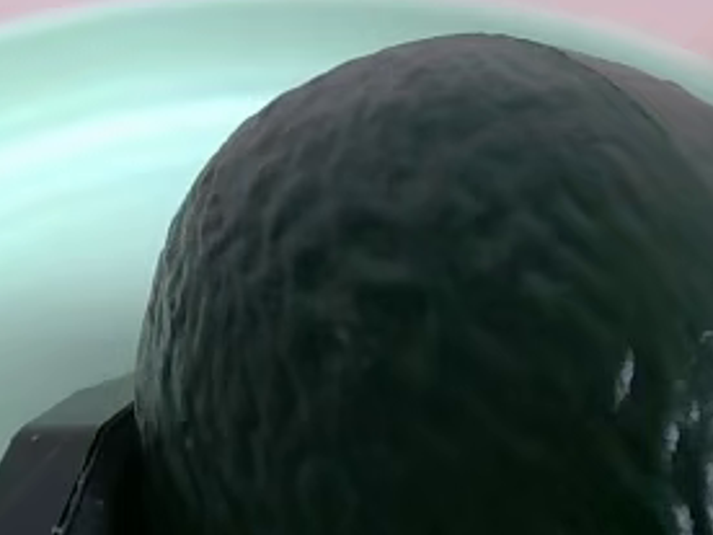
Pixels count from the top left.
Prompt: Along the viewing direction, how far away is point column 561, row 71?
Response: 78 millimetres.

Prompt: Let me know the depth of point column 200, row 277.
Response: Roughly 76 millimetres from the viewpoint.

Prompt: Find the distance between point column 427, row 293 and point column 396, row 396.
Response: Estimated: 7 millimetres.

Prompt: Judging from the image, how far is point column 171, row 337 from point column 275, row 319?
Response: Roughly 12 millimetres.

Prompt: How far apart, point to point, are point column 200, row 277 and point column 561, row 71?
Response: 32 millimetres or so.

Prompt: Estimate how far from the lens point column 171, row 337 is.
Response: Somewhere near 77 millimetres.

